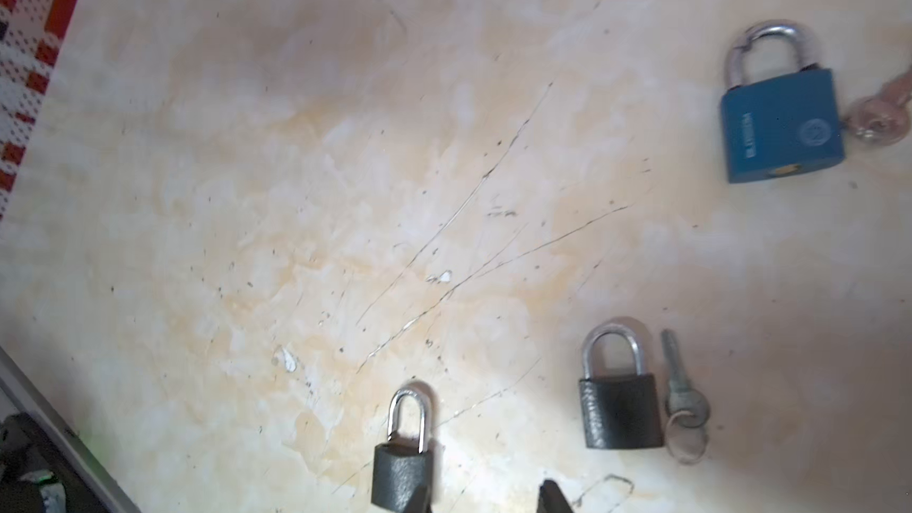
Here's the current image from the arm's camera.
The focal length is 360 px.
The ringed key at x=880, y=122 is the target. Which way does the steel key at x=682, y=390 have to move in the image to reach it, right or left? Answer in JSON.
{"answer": "right"}
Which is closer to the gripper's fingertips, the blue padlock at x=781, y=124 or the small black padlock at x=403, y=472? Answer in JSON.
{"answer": "small black padlock"}
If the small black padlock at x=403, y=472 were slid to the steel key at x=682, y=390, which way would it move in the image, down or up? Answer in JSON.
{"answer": "up"}
